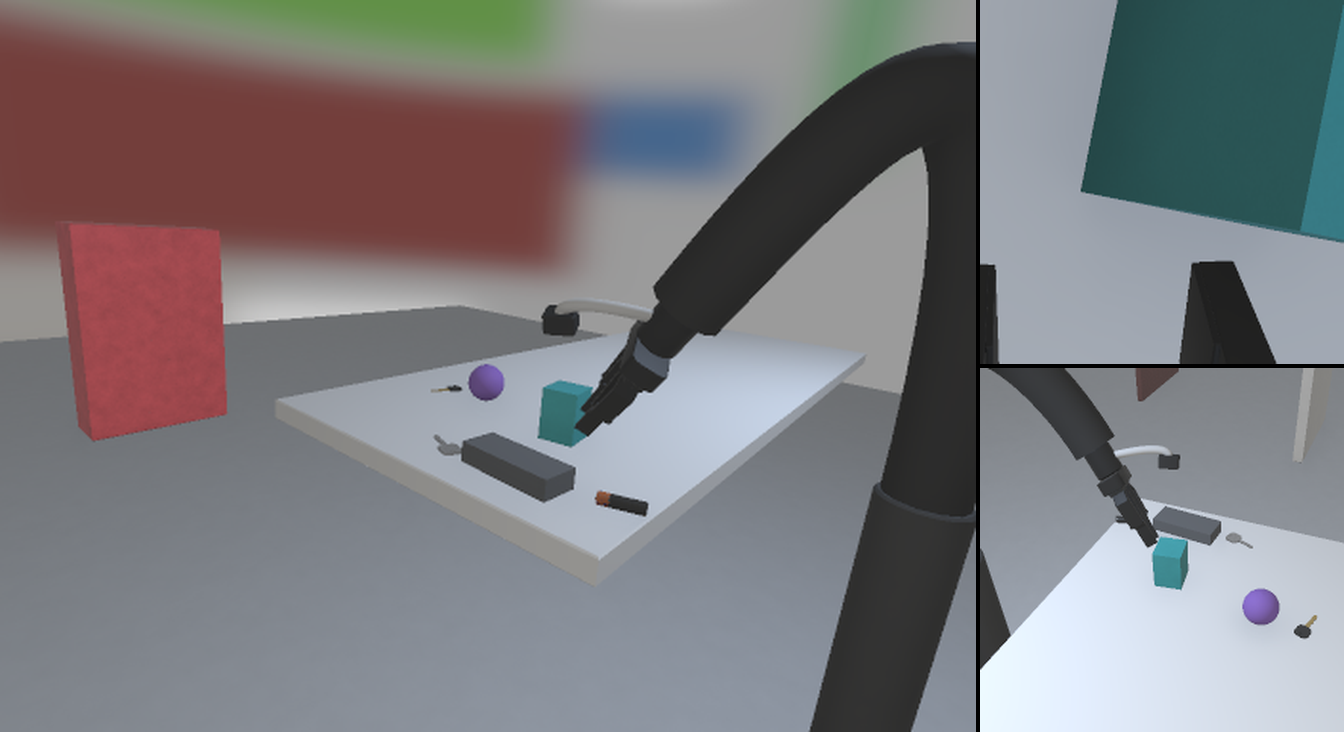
**How far away from the viewer does the block at (1341,80) sit? In cm, please. Digits only.**
11.6

**Which is the more faraway one, pixel (1044,143) or pixel (1260,304)?**
pixel (1260,304)

**How far does pixel (1264,91) lie from the point of view of this shot? In cm, please. Digits only.**
12.7

